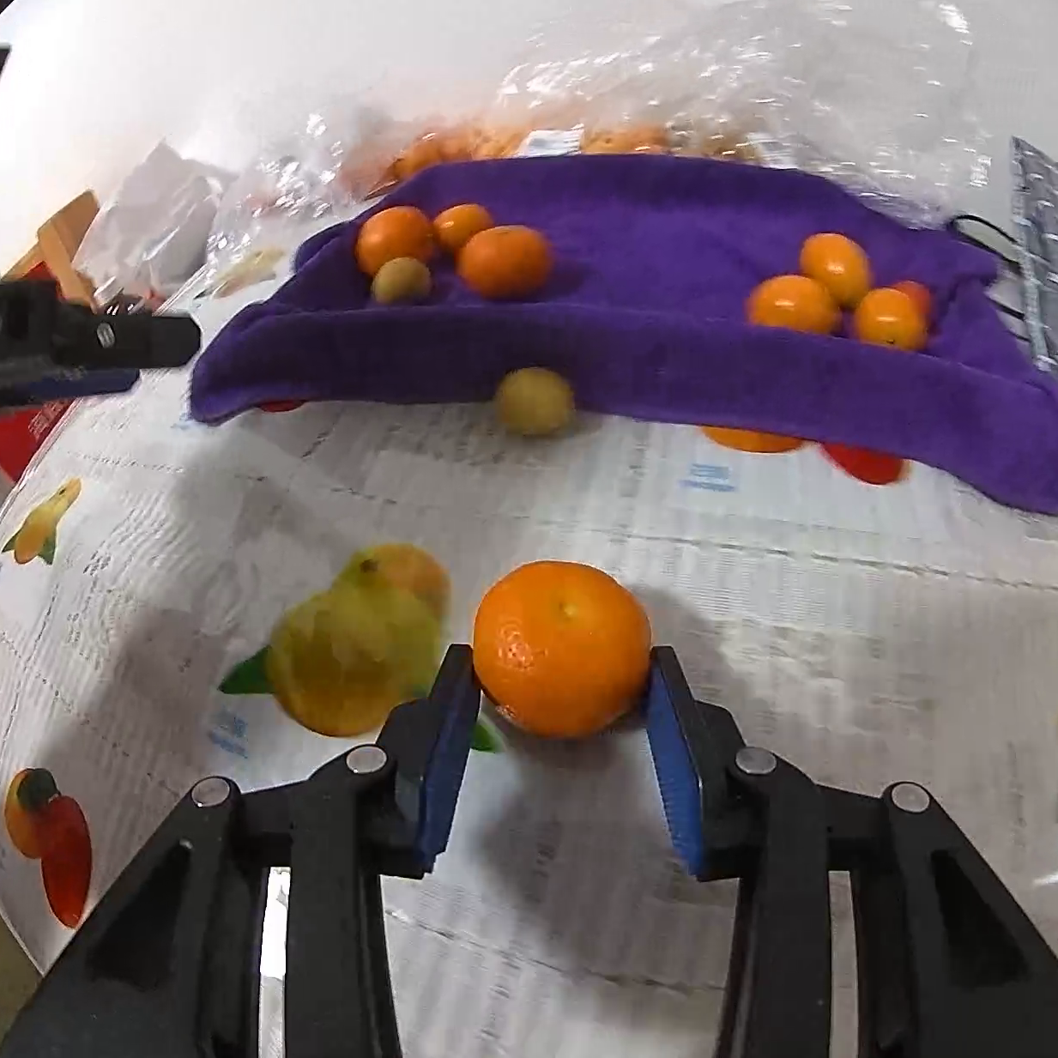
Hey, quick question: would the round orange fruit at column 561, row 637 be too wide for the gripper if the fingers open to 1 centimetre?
Yes.
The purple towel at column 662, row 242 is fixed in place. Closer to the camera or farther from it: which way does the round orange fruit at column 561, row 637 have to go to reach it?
Farther.
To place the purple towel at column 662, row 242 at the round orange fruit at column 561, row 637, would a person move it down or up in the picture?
Down.
